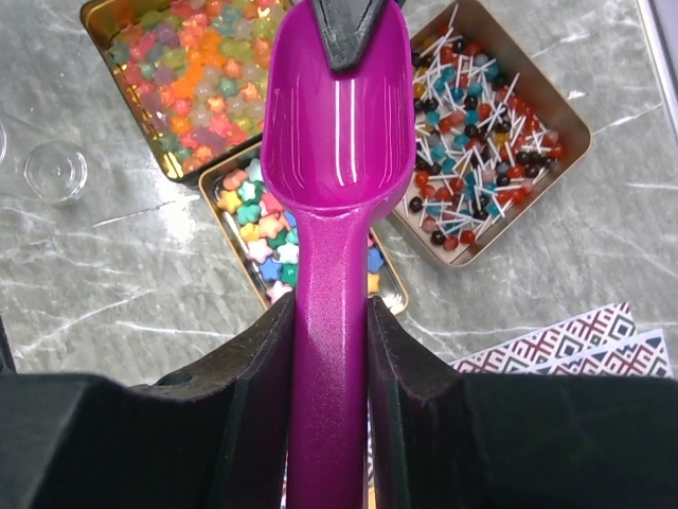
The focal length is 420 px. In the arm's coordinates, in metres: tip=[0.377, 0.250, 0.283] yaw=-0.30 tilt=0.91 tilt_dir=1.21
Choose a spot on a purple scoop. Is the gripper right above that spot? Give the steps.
Purple scoop: at (337, 153)
Going straight down, the gripper lands at: (332, 304)
Gap right in the image ≈ 0.003 m
Gap up in the image ≈ 0.063 m
Image right, in the arm's axes = (cos(yaw), sin(yaw)) = (cos(-0.30), sin(-0.30)) = (0.955, -0.296)
Image up, in the arm's axes = (-sin(yaw), cos(yaw)) = (0.296, 0.955)
Move = gap right × image right + gap up × image up = 0.003 × (0.955, -0.296) + 0.063 × (0.296, 0.955) = (0.022, 0.059) m
Target = tip + move = (0.377, 0.250) + (0.022, 0.059) = (0.399, 0.309) m
Distance to move = √(0.022² + 0.059²) = 0.063 m
Lined up (within 0.02 m)? 0.063 ≥ 0.02, so no
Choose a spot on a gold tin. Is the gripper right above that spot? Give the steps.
Gold tin: at (474, 21)
Going straight down, the gripper lands at: (332, 304)
Gap right in the image ≈ 0.138 m
Gap up in the image ≈ 0.242 m
Image right, in the arm's axes = (cos(yaw), sin(yaw)) = (cos(-0.30), sin(-0.30)) = (0.955, -0.296)
Image up, in the arm's axes = (-sin(yaw), cos(yaw)) = (0.296, 0.955)
Move = gap right × image right + gap up × image up = 0.138 × (0.955, -0.296) + 0.242 × (0.296, 0.955) = (0.203, 0.190) m
Target = tip + move = (0.377, 0.250) + (0.203, 0.190) = (0.580, 0.440) m
Distance to move = √(0.203² + 0.190²) = 0.278 m
Lined up (within 0.02 m)? 0.278 ≥ 0.02, so no
